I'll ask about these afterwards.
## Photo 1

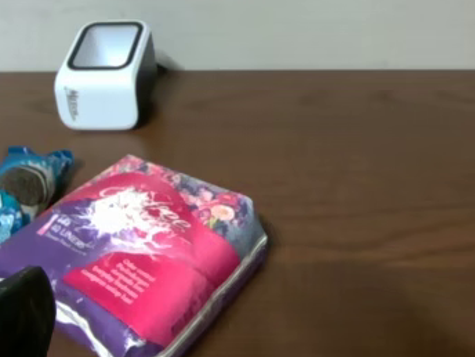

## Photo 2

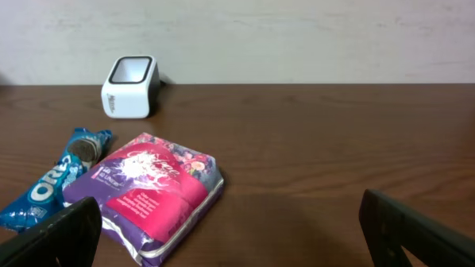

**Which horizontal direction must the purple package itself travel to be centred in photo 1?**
right

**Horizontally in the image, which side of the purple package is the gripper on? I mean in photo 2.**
right

